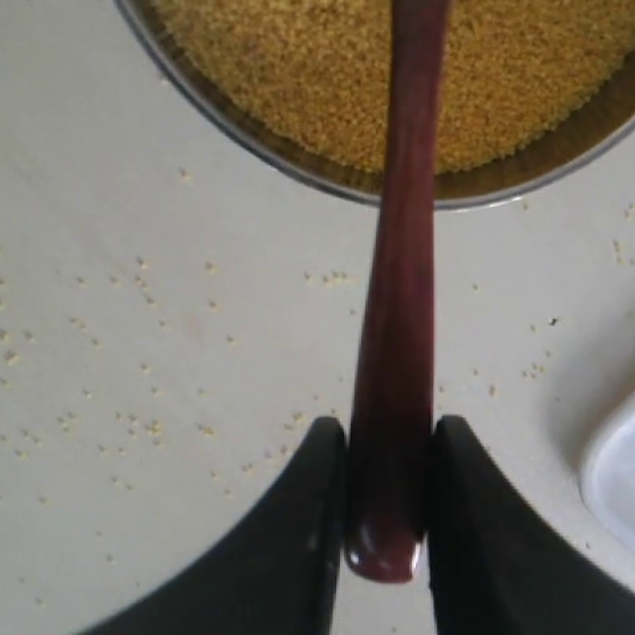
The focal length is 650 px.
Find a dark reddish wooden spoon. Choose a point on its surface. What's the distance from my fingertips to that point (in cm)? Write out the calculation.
Where the fingertips would meet: pixel (388, 464), depth: about 12.0 cm
Dark reddish wooden spoon: pixel (392, 399), depth: about 10.8 cm
Ahead = object depth - fingertip depth = 10.8 - 12.0 = -1.2 cm
Right of the fingertips: about 0.1 cm
Down from the fingertips: about -1.4 cm
Straight-line distance = sqrt(ahead^2 + right^2 + down^2) = sqrt((-1.2)^2 + 0.1^2 + (-1.4)^2) = 1.8 cm
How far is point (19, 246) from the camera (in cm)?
19.7
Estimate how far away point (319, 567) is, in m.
0.072
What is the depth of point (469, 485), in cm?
9.1
